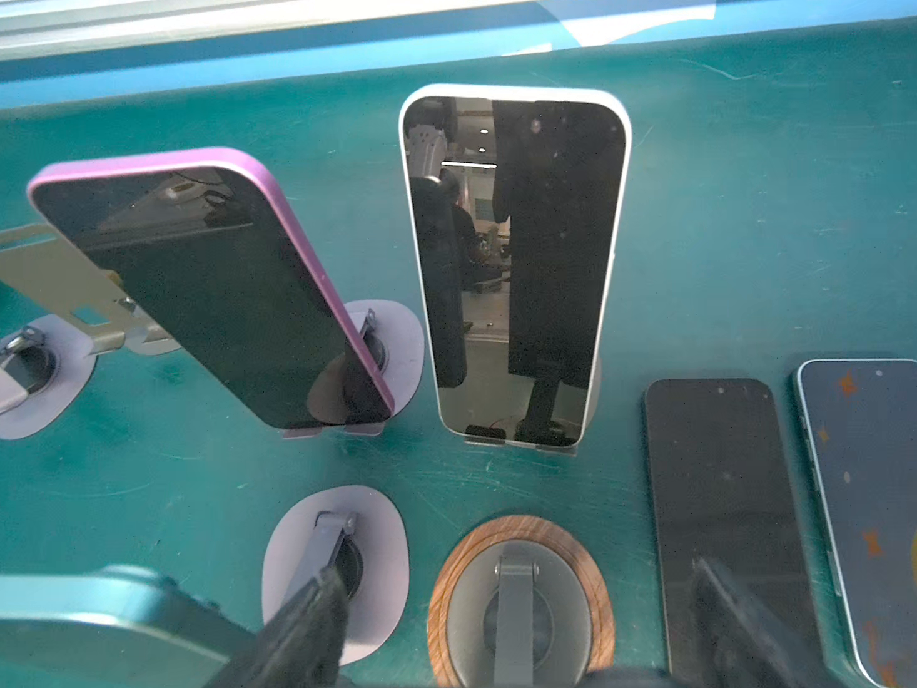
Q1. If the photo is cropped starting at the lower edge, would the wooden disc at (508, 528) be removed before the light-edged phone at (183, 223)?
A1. Yes.

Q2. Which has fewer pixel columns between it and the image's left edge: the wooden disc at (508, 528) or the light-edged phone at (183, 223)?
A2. The light-edged phone.

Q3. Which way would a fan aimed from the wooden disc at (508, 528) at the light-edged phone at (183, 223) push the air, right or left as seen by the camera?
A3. Left.

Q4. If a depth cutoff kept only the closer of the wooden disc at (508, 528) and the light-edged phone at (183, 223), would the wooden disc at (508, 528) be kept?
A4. No.

